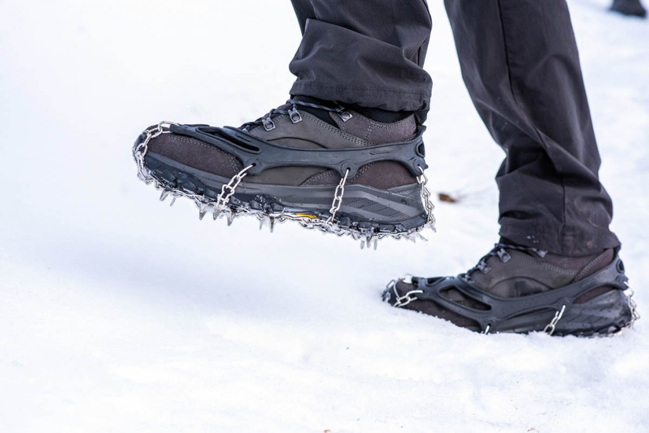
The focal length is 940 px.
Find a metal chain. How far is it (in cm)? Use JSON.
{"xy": [144, 146], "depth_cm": 91.7}
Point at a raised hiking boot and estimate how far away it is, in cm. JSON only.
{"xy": [296, 169], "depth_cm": 95.4}
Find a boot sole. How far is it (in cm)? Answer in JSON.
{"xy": [302, 198], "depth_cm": 95.0}
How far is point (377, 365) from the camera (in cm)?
91.3
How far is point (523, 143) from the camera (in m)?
1.070
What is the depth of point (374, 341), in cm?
97.0
